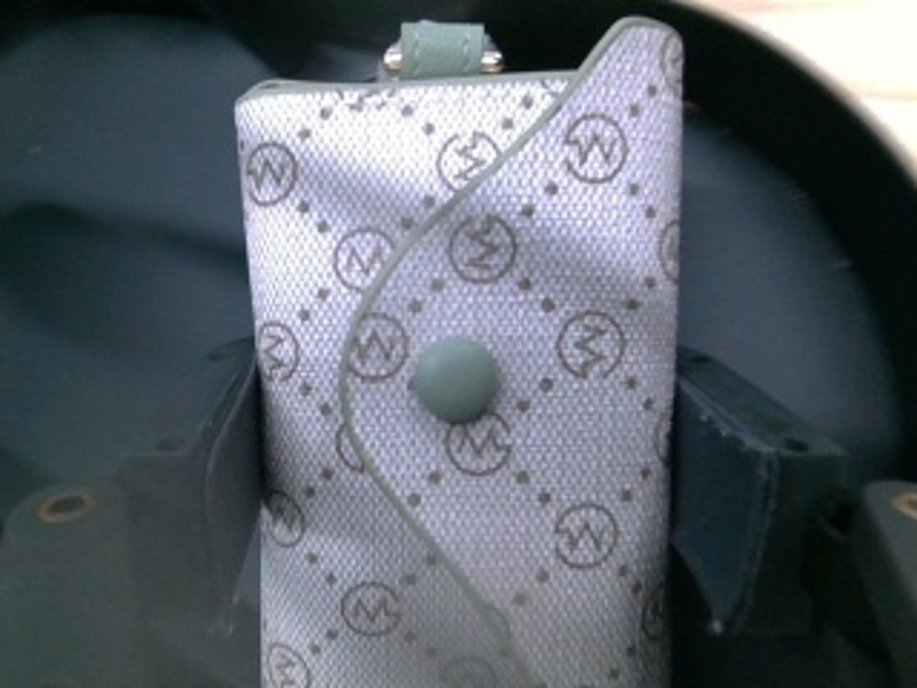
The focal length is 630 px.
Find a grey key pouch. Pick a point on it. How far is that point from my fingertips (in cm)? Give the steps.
Where the fingertips would meet: at (443, 379), depth ≈ 11.2 cm
Grey key pouch: at (462, 374), depth ≈ 7.9 cm
Ahead = object depth - fingertip depth = 7.9 - 11.2 = -3.3 cm
Right of the fingertips ≈ 0.0 cm
Down from the fingertips ≈ -0.3 cm
Total distance = √(ahead² + right² + down²) = √((-3.3)² + 0.0² + (-0.3)²) = 3.3 cm
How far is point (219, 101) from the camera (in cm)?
15.9
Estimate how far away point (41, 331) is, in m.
0.172
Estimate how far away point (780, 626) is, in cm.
7.0
